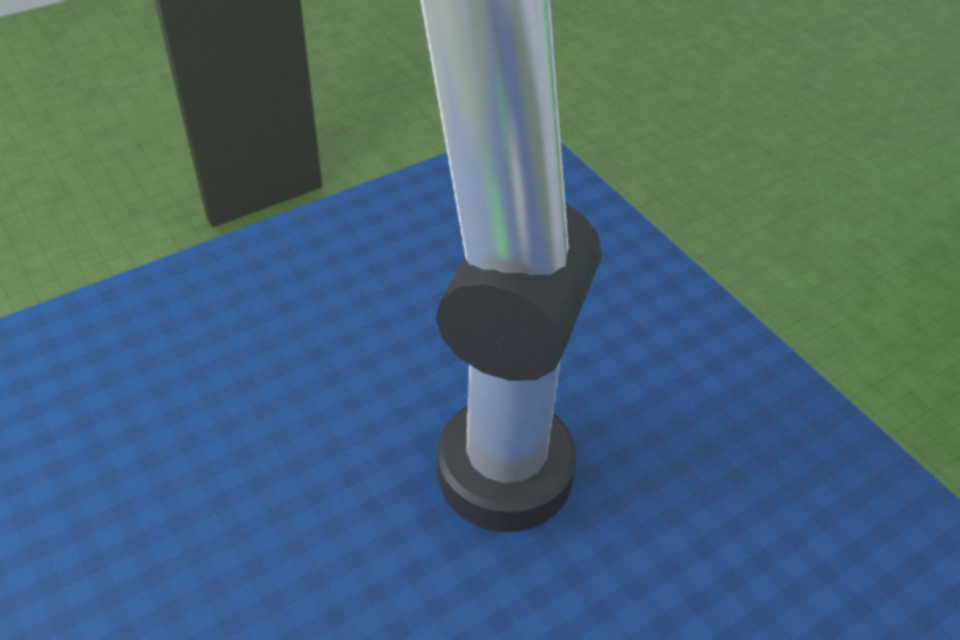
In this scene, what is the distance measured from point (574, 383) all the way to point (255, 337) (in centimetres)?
26.6

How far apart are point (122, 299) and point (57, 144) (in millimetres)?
1843

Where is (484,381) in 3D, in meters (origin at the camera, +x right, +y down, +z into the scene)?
(0.003, 0.038, 0.603)

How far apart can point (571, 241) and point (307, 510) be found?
28.8 cm

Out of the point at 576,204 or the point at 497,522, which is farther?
the point at 576,204

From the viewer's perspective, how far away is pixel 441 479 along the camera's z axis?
69.0 centimetres

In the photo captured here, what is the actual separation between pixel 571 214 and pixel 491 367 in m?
0.101

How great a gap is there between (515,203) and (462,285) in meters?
0.060

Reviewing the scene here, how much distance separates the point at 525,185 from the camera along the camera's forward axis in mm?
486

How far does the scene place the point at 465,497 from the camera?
667 mm

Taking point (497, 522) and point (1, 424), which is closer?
point (497, 522)

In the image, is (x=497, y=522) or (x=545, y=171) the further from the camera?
(x=497, y=522)

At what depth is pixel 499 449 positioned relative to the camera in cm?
64.5

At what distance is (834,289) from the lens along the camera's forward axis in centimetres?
217.8

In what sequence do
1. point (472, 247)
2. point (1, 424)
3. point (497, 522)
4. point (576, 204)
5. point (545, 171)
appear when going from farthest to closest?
1. point (576, 204)
2. point (1, 424)
3. point (497, 522)
4. point (472, 247)
5. point (545, 171)

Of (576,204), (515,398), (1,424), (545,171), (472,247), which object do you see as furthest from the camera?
(576,204)

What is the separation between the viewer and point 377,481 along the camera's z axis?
0.711 metres

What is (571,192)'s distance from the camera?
94.0cm

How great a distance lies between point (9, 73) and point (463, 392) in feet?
7.845

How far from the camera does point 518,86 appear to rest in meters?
0.447

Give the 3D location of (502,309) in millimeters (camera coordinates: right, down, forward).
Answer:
(12, -6, 528)

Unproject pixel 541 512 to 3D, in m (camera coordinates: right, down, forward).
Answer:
(0.043, 0.134, 0.673)

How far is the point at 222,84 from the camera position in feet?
6.625
